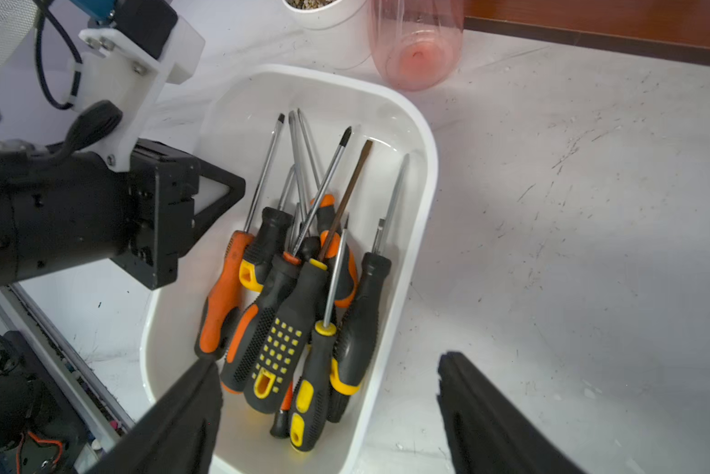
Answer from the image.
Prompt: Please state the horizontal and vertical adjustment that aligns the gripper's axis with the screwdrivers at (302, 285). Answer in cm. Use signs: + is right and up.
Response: (-1.8, -5.3)

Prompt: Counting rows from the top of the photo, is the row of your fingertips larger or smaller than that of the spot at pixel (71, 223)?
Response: larger

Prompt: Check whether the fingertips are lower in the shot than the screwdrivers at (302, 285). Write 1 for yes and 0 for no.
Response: 1

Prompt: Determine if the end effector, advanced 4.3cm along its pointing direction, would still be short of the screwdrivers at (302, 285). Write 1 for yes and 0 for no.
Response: 1

